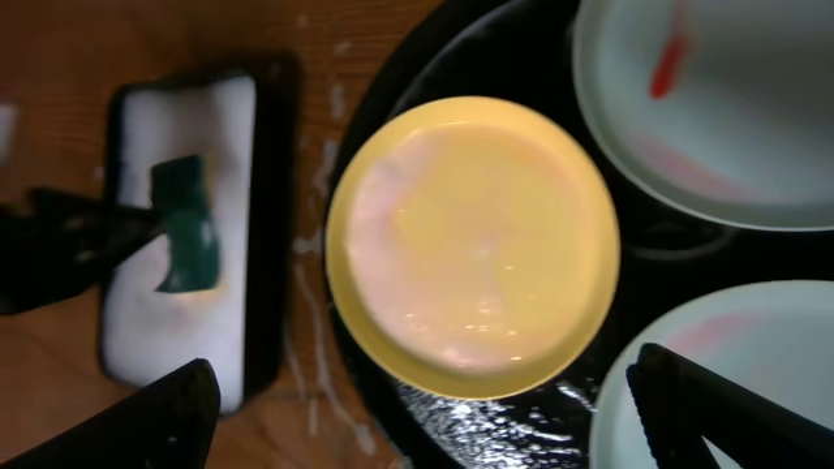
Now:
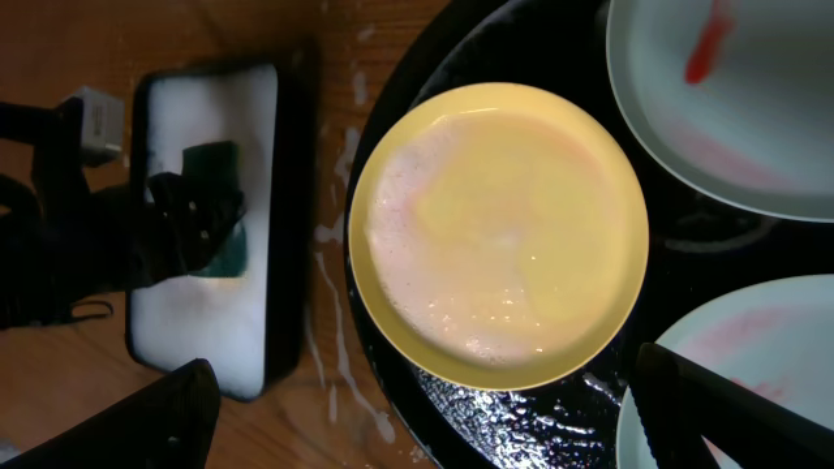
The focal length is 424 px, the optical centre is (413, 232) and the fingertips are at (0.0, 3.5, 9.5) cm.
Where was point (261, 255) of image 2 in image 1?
[238, 267]
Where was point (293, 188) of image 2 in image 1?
[271, 200]
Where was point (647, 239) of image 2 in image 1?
[618, 248]
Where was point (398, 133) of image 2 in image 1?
[375, 145]
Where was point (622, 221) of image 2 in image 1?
[592, 231]
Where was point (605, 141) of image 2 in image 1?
[575, 152]
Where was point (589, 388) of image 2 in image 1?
[564, 395]
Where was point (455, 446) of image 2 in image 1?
[435, 456]
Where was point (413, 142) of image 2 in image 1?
[391, 154]
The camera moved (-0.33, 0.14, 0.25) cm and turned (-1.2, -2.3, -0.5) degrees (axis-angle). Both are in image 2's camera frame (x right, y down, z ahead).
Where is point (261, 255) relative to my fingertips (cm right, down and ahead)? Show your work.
Same point in image 1: (238, 267)
Lens distortion: small
Corrected for the turn = (238, 267) rotated by (1.2, 2.3, 0.5) degrees = (258, 256)
Disparity in x = 258 − 261 = -3 px, too small to triangulate
Depth by eye ≈ 32.8 cm
Right of the camera = (x − centre x) × depth ÷ focal length = (261 − 413) × 32.8 ÷ 424 = -11.8 cm
Down from the camera = (y − centre y) × depth ÷ focal length = (255 − 232) × 32.8 ÷ 424 = 1.8 cm
Offset = (right, down, depth) − fingertips = (-11.8, 1.8, 32.8) − (0.0, 3.5, 9.5) = (-11.8, -1.7, 23.3) cm
Is that point where the fingertips would close? no
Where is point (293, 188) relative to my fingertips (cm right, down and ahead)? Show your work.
Same point in image 1: (271, 200)
Lens distortion: small
Corrected for the turn = (271, 200) rotated by (1.2, 2.3, 0.5) degrees = (290, 190)
Disparity in x = 290 − 293 = -3 px, too small to triangulate
Depth by eye ≈ 32.9 cm
Right of the camera = (x − centre x) × depth ÷ focal length = (293 − 413) × 32.9 ÷ 424 = -9.3 cm
Down from the camera = (y − centre y) × depth ÷ focal length = (188 − 232) × 32.9 ÷ 424 = -3.4 cm
Offset = (right, down, depth) − fingertips = (-9.3, -3.4, 32.9) − (0.0, 3.5, 9.5) = (-9.3, -6.9, 23.4) cm
Is that point where the fingertips would close? no
